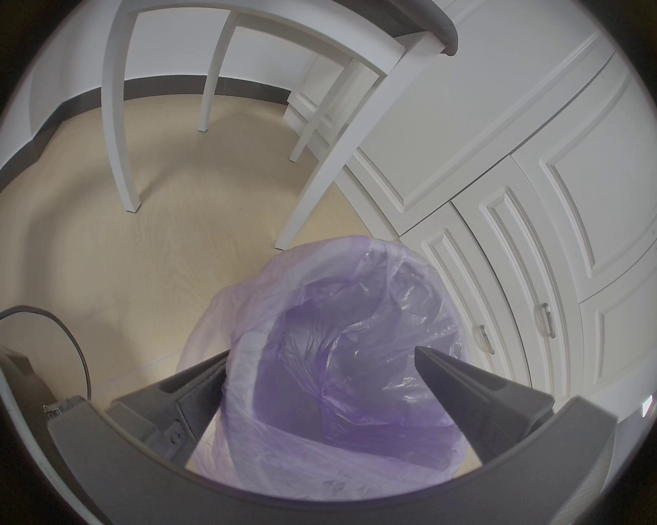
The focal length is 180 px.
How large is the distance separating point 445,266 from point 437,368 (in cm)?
45.9

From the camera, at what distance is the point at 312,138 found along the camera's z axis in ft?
2.040

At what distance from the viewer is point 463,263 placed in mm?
397

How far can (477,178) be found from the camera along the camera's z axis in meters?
0.312

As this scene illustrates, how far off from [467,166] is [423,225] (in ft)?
0.628

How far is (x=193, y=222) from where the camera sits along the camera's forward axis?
0.297 m

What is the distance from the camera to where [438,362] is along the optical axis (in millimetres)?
67

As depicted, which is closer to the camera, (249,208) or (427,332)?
(427,332)

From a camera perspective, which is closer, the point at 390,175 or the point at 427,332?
the point at 427,332

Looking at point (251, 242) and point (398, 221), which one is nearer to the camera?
point (251, 242)

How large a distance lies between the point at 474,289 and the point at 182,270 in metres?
0.660

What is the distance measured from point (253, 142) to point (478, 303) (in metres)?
0.854

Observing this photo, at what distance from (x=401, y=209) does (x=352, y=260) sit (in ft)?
1.406

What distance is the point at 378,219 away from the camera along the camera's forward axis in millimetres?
549

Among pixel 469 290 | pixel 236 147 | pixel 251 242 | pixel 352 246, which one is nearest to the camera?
pixel 352 246

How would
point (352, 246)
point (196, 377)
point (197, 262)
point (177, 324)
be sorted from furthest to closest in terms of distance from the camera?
point (197, 262), point (177, 324), point (352, 246), point (196, 377)

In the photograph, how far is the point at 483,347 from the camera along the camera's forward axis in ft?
1.290

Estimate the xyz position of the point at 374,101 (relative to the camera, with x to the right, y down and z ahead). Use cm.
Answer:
(4.9, -17.3, 14.5)

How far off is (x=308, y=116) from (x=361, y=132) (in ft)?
1.977

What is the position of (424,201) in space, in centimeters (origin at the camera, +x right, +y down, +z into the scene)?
(25.5, -16.3, 42.3)

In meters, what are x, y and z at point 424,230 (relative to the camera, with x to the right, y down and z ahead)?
(0.264, -0.089, 0.448)

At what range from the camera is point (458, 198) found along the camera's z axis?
1.170 ft

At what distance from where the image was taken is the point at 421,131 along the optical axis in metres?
0.358
